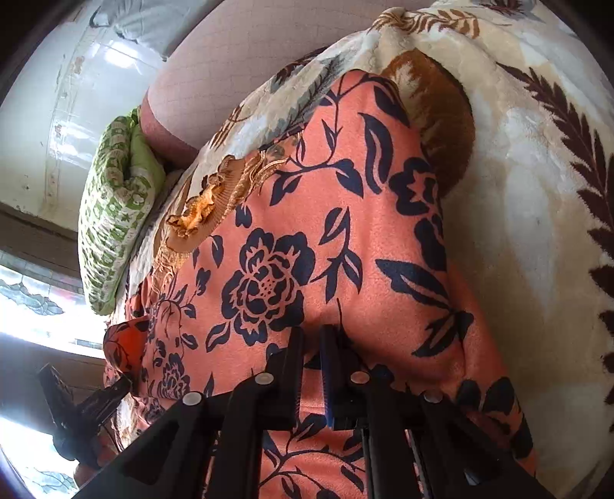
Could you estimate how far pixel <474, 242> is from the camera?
Roughly 9.0 cm.

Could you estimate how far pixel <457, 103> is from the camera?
Roughly 9.9 cm.

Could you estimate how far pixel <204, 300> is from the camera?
Roughly 17.0 cm.

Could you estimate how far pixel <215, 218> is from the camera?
Roughly 20.9 cm.

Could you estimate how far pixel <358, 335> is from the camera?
Roughly 9.1 cm.

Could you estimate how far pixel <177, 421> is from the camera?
Roughly 5.3 cm.

